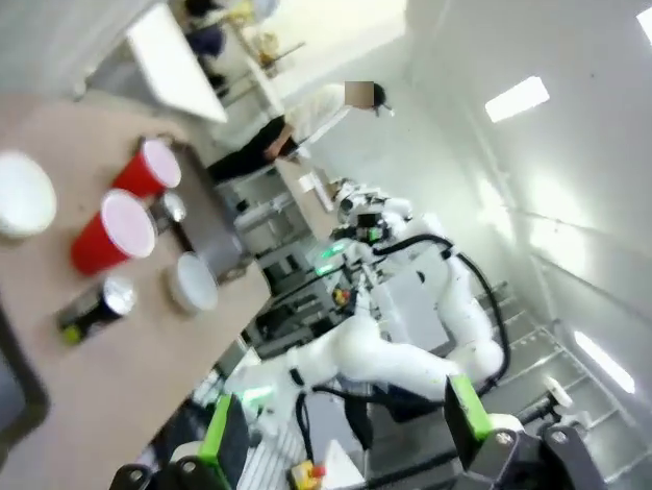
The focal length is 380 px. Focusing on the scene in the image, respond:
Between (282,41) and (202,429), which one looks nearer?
(202,429)

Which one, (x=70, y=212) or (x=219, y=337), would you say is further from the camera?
(x=219, y=337)

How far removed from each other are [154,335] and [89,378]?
0.606 feet

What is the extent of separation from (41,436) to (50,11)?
0.574m

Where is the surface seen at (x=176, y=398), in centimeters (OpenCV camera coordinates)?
(-25.5, 26.2, 57.5)

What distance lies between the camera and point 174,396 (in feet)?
1.875

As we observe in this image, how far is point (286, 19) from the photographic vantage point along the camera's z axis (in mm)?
3690

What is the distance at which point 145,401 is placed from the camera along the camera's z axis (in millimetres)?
504

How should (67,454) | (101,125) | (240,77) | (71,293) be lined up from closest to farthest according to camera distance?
1. (67,454)
2. (71,293)
3. (101,125)
4. (240,77)

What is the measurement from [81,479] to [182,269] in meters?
0.447

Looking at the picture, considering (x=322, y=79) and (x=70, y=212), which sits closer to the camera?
(x=70, y=212)

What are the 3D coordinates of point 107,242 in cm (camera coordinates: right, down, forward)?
(-28.1, -0.4, 43.1)

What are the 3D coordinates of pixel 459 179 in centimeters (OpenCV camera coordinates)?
(168.8, -82.3, 452.3)

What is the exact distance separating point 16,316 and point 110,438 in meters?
0.205

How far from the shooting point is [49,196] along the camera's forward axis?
41.0 cm

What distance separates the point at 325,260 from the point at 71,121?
219.6 cm

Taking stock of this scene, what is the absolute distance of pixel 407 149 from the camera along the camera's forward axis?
4.464 meters

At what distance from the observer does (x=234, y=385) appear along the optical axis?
0.941m

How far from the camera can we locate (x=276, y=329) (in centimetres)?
282.7

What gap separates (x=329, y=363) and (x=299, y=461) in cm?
37.7

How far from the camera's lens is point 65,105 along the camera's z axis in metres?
0.595

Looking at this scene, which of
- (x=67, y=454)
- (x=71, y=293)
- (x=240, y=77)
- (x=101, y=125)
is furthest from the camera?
(x=240, y=77)

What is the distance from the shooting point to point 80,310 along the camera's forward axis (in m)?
0.390
